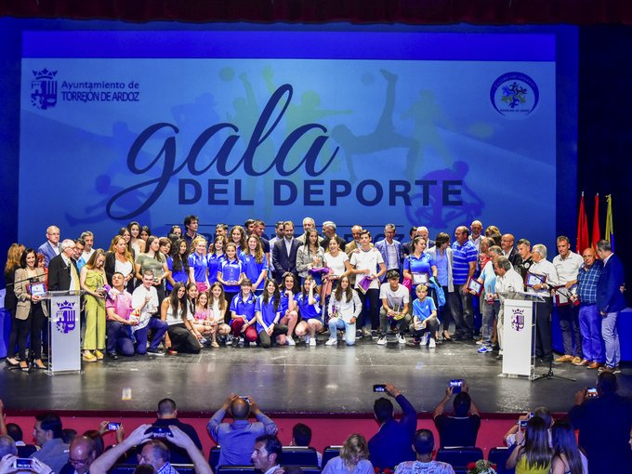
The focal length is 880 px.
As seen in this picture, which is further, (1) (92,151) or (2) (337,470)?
(1) (92,151)

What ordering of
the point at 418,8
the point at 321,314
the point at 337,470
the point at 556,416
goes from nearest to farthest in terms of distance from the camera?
the point at 337,470, the point at 556,416, the point at 418,8, the point at 321,314

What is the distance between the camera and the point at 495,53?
13547 millimetres

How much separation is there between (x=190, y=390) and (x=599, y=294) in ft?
14.8

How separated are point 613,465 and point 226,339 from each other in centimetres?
661

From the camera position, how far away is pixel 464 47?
534 inches

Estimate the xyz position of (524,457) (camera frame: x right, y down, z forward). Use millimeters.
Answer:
(1199, 1268, 5078)

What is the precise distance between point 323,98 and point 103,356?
17.7 ft

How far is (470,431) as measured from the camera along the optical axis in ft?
20.4

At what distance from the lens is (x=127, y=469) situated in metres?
5.20

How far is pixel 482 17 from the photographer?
9.63m

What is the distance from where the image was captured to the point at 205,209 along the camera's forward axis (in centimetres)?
1357

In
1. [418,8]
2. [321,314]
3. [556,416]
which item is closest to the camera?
[556,416]

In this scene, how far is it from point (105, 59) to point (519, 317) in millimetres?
7646

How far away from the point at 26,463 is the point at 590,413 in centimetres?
356

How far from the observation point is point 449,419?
6242 mm

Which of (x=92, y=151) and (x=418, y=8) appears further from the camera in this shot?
(x=92, y=151)

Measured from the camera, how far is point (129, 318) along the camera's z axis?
10461mm

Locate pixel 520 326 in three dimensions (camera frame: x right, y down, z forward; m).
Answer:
(2.18, 0.95, 9.40)

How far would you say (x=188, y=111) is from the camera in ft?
44.6

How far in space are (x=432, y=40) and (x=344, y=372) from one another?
6.22 m

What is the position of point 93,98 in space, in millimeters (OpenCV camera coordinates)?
(-3399, -2108, 13500)

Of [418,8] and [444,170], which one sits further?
[444,170]
